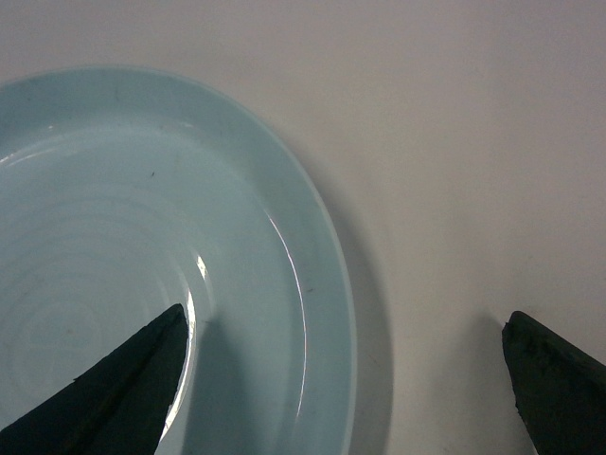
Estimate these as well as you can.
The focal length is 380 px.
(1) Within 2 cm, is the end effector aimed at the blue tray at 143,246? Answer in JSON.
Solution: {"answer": false}
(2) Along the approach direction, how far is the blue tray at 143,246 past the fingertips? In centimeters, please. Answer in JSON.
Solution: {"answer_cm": 2.4}
